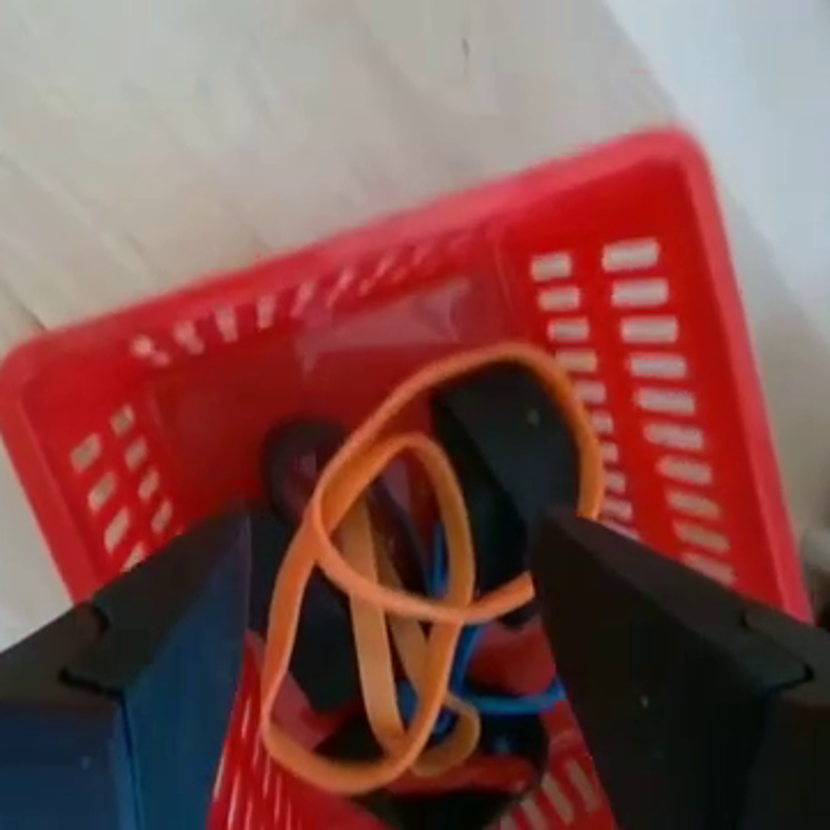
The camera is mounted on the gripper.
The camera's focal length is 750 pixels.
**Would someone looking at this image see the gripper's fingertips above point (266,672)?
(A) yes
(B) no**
A

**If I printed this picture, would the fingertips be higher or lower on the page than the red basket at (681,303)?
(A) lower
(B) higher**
A

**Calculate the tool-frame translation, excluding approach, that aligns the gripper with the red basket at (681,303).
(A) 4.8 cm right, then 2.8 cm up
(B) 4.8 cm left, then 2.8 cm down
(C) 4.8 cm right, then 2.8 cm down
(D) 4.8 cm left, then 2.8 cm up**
A

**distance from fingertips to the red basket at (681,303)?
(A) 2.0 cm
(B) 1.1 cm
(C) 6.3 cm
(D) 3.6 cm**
C

